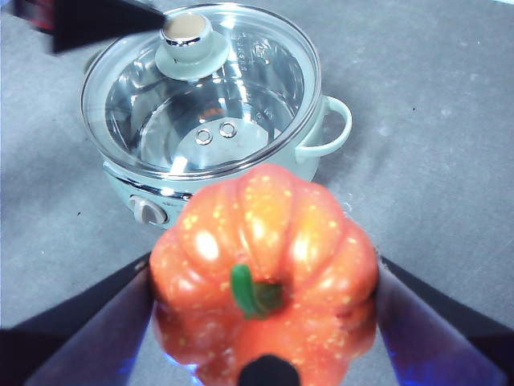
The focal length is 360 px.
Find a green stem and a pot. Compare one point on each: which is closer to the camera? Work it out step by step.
Green stem: pixel (254, 294), depth ≈ 9.4 cm
Pot: pixel (321, 129), depth ≈ 36.9 cm
Comparison: 9.4 < 36.9
Closer to the camera: green stem
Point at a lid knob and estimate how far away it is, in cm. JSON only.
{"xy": [187, 36], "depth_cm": 31.4}
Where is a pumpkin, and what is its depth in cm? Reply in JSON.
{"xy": [265, 264], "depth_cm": 9.6}
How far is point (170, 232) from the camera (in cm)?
11.0
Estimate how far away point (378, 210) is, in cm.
42.9
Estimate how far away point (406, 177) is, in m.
0.45
